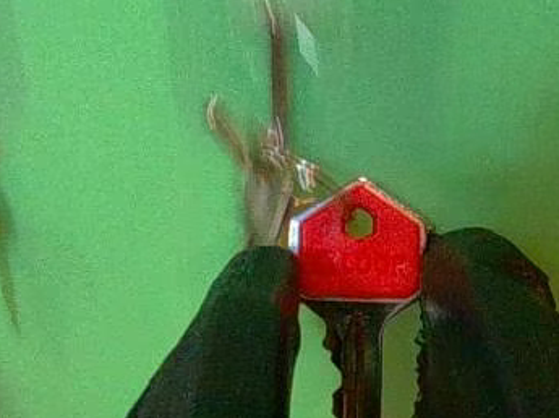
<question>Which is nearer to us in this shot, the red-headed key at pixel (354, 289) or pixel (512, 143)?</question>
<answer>Pixel (512, 143)</answer>
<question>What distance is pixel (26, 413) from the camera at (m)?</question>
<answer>Approx. 0.202 m</answer>
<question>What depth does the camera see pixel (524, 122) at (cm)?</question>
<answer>Approx. 8.4 cm</answer>
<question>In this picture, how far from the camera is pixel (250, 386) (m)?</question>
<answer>Approx. 0.069 m</answer>
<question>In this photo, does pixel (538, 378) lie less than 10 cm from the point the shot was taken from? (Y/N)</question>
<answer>Y</answer>
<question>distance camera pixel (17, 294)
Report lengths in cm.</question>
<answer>Approx. 17.8 cm</answer>
